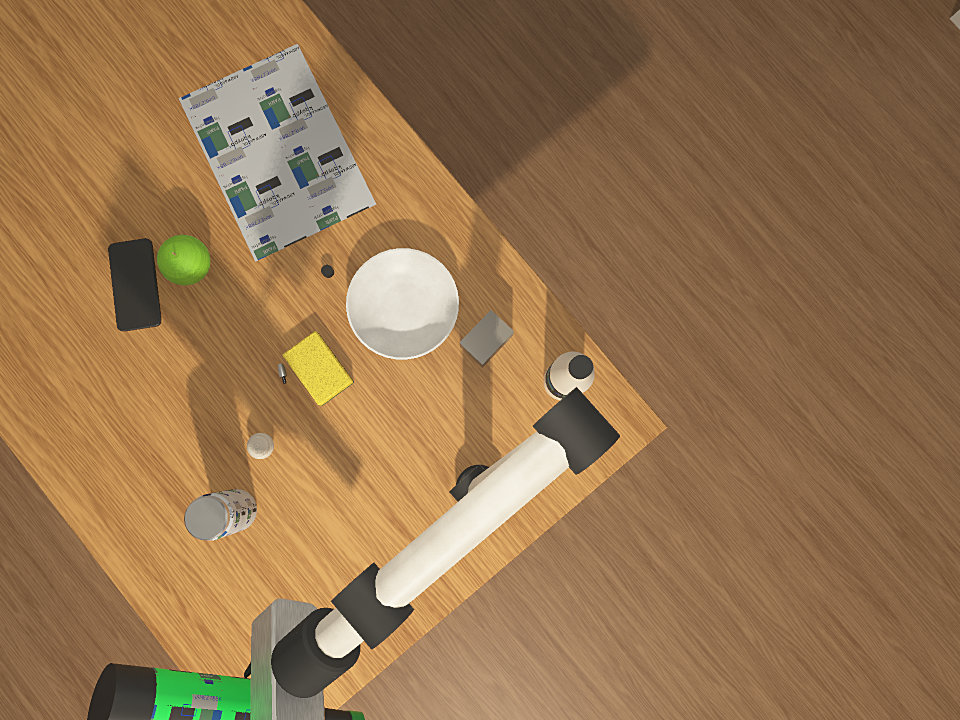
5.9 ft — is the bottle at pixel 568,374 closer than that to the camera?
Yes
Can you tell how far the block at pixel 486,338 is from the camera, in feet? Roughly is fine.
Roughly 4 ft.
What's the camera's distance to point 529,614, in feet? Roughly is fine.
Somewhere near 7 ft.
How much distance separates the camera from the ball at pixel 260,445, in feet? Roughly is fine.
Close to 4 ft.
Point 563,225 and point 277,130: which is further from the camera?
It would be point 563,225.
What's the camera's distance to point 256,442, in feet? Roughly is fine.
The depth is 4 ft.
How far off is the bottle at pixel 568,374 from point 529,614, in feet? Roughly is fine.
Around 4 ft.
